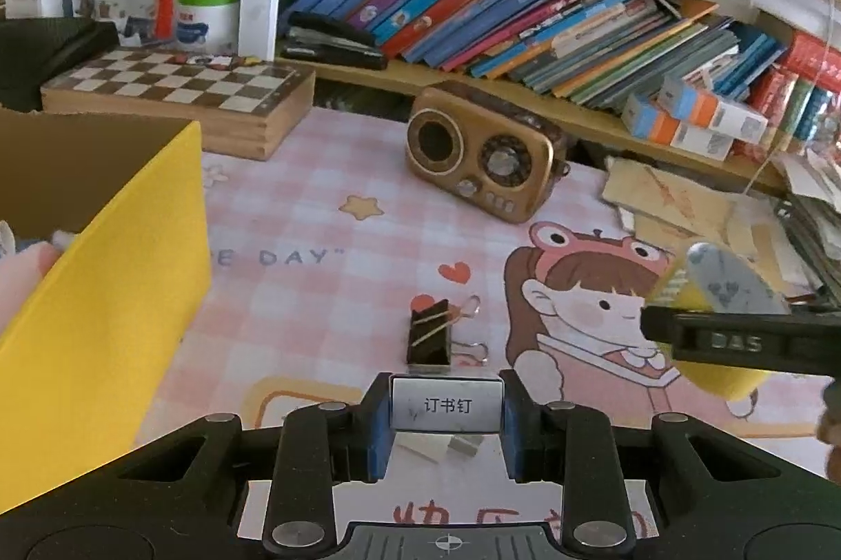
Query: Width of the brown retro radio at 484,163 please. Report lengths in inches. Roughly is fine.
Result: 4 inches
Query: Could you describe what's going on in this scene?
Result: A black gripper holds a small box with Chinese writing above a table with a pink checked cover and cartoon drawings. A retro-style radio, a chessboard box, a binder clip and an open yellow box are around it. A row of books fills a shelf at the back.
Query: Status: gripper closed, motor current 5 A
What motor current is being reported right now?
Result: The reported motor current is 5 A.
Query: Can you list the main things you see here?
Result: Books, radio, chessboard box, binder clip, yellow box, small staples box
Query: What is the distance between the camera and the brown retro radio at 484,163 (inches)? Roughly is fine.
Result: 17 inches
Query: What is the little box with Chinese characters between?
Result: It is between the two jaws of the black gripper.
